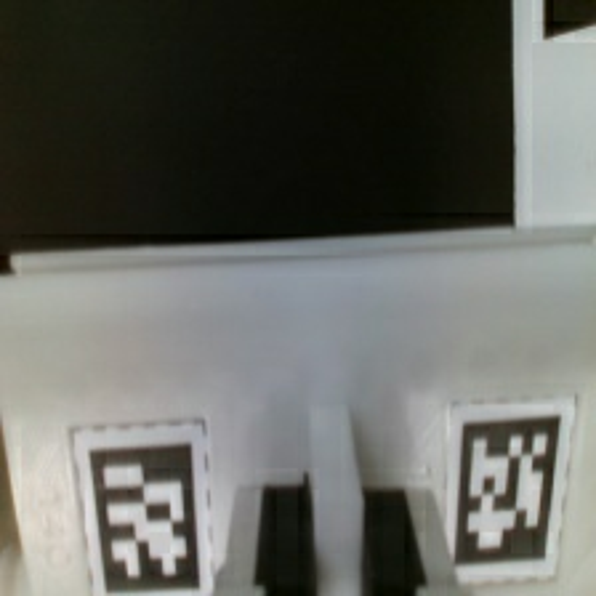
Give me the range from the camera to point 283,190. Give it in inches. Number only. 5.3
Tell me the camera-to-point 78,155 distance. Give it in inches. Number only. 4.9
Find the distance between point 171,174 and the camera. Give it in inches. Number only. 5.0
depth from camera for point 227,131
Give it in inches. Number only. 5.1
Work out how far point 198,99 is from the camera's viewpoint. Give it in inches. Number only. 5.0
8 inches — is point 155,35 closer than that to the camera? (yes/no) Yes
